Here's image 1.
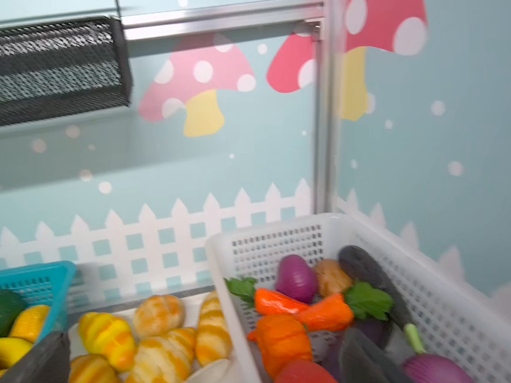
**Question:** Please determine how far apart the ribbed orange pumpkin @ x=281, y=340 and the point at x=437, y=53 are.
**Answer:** Approx. 0.345 m

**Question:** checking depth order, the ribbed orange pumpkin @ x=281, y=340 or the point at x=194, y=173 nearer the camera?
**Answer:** The ribbed orange pumpkin @ x=281, y=340

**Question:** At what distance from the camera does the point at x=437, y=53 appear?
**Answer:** Approx. 0.356 m

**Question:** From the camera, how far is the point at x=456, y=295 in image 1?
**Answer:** Approx. 0.384 m

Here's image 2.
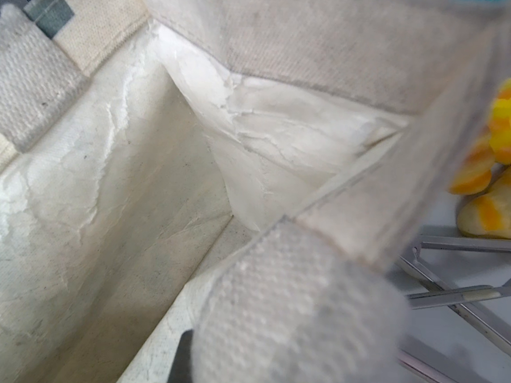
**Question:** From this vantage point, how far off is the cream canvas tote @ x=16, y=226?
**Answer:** Approx. 0.115 m

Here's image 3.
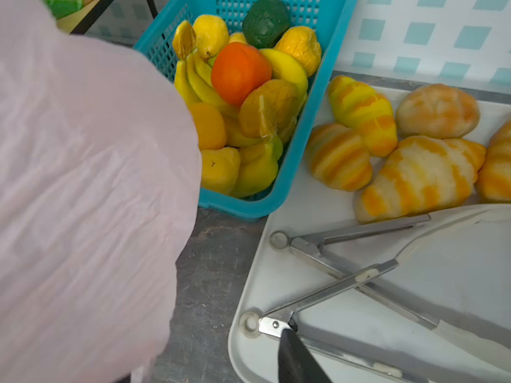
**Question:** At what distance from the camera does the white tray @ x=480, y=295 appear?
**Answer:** Approx. 0.322 m

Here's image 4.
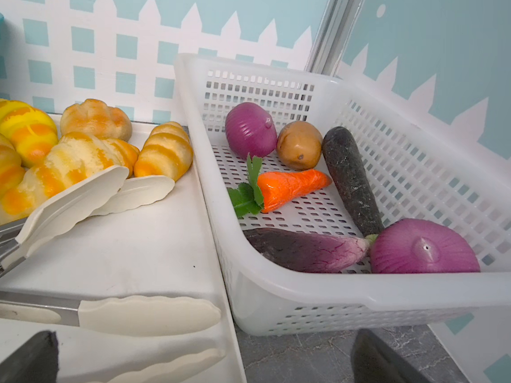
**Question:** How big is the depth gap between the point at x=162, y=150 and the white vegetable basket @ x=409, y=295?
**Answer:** Approx. 0.156 m

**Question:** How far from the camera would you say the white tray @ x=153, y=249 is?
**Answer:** Approx. 0.252 m

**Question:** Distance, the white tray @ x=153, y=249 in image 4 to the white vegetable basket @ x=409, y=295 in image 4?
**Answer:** Approx. 0.186 m

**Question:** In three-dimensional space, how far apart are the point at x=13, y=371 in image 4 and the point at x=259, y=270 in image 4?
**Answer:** Approx. 0.092 m

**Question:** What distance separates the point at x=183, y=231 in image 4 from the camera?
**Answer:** Approx. 0.278 m

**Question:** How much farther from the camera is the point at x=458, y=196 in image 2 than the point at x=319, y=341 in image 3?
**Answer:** 0.047 m

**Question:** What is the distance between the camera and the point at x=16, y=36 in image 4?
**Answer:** Approx. 0.350 m

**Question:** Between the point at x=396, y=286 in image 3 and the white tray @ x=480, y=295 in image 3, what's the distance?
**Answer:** Approx. 0.069 m

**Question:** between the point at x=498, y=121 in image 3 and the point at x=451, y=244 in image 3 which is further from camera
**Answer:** The point at x=498, y=121 in image 3

